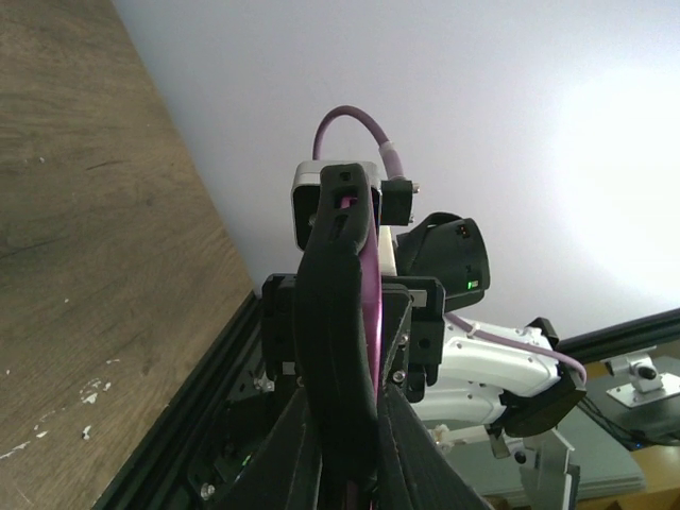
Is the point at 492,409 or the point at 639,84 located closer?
the point at 492,409

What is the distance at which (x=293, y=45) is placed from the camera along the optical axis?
2.113 feet

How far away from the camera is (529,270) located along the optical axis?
2.389 feet

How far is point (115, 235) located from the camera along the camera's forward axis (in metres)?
0.441

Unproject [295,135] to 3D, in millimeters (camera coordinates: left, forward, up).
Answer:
(80, 686, 203)

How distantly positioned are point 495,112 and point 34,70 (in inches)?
23.31

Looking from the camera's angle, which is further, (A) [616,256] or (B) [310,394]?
(A) [616,256]

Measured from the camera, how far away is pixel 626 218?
0.675 m

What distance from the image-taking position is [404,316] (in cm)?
20.4

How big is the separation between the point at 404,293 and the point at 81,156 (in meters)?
0.399

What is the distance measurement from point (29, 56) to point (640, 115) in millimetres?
791

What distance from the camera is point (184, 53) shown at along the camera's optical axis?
658mm

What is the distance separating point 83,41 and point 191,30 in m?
0.191

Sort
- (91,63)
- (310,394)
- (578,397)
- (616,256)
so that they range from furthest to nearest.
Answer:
1. (616,256)
2. (91,63)
3. (578,397)
4. (310,394)

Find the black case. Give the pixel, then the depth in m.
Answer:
(338, 319), 0.067 m

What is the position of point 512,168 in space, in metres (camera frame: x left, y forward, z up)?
(-0.271, 0.668, 0.145)

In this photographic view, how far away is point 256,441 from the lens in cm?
47.0

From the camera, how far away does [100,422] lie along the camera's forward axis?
0.348m
